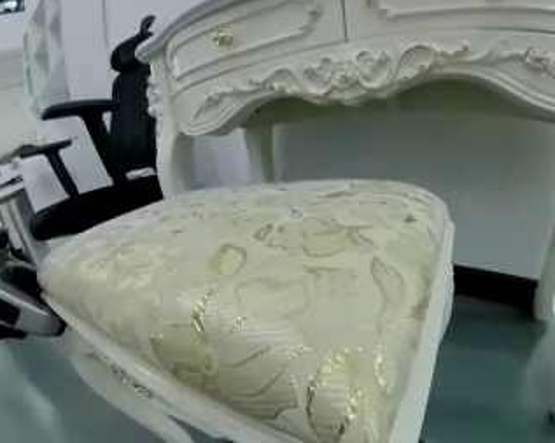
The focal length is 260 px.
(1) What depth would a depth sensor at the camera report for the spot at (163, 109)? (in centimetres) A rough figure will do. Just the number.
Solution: 62
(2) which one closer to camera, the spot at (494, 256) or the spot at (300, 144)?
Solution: spot at (494, 256)
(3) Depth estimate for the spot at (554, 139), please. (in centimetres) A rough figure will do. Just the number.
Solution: 47
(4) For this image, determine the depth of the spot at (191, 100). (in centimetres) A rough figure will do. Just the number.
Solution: 54
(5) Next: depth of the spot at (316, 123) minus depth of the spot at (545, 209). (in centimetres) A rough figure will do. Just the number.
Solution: 35
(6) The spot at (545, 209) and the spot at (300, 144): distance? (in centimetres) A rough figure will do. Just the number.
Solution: 76
